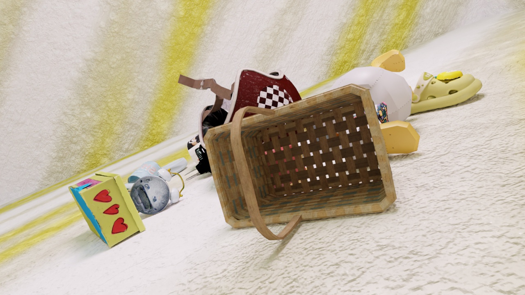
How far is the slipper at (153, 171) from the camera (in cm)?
116.7
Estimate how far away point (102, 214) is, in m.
0.729
